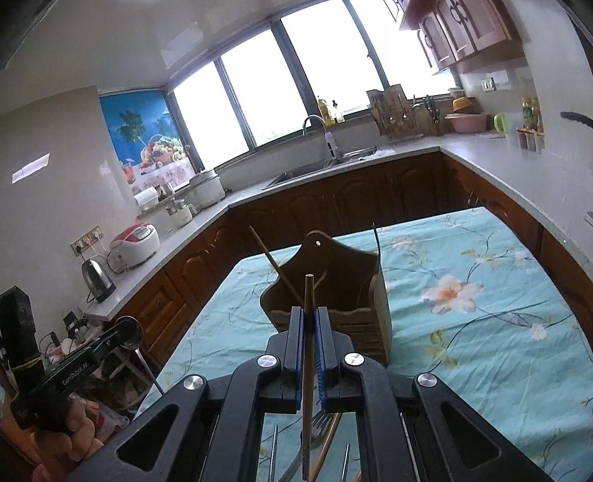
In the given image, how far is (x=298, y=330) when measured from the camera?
0.319ft

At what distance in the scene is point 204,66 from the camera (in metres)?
1.591

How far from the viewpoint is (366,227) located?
1.288m

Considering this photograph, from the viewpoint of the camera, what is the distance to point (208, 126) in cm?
186.7

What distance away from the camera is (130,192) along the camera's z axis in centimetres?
136.0

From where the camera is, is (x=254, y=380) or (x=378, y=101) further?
(x=378, y=101)

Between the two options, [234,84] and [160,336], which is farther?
[234,84]

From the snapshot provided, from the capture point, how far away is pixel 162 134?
1725 mm

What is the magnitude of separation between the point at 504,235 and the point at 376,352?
0.359m

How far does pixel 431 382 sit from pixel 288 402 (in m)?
0.047

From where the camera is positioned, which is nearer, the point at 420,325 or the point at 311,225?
the point at 420,325

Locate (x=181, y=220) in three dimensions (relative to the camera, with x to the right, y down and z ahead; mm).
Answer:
(-786, -142, 1500)

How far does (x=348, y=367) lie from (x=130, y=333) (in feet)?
0.658

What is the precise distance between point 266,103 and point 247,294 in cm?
166.4

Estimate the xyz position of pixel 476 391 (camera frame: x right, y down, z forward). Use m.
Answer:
(0.194, 0.161, 0.163)

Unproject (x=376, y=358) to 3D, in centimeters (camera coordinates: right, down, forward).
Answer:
(9.7, 14.3, 25.5)

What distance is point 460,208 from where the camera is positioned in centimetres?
90.2

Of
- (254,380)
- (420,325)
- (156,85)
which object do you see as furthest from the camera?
(156,85)

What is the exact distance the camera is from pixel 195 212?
5.470ft

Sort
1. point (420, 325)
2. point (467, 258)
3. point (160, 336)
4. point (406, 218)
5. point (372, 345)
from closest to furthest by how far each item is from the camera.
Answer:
point (372, 345) → point (420, 325) → point (467, 258) → point (160, 336) → point (406, 218)

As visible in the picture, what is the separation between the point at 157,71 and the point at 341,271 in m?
2.254

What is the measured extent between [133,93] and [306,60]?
148.8cm

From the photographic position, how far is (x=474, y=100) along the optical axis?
3.504 ft
